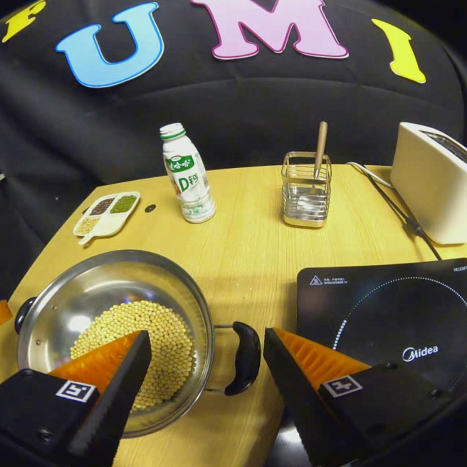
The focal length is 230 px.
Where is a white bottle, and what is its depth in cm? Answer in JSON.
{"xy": [187, 174], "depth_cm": 36.0}
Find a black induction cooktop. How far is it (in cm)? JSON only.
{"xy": [388, 309], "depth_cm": 16.8}
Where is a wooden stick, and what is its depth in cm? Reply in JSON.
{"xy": [322, 142], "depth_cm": 32.9}
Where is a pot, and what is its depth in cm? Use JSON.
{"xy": [88, 293], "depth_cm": 30.1}
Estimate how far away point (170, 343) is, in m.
0.243
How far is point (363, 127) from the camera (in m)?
0.479
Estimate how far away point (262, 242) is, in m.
0.358
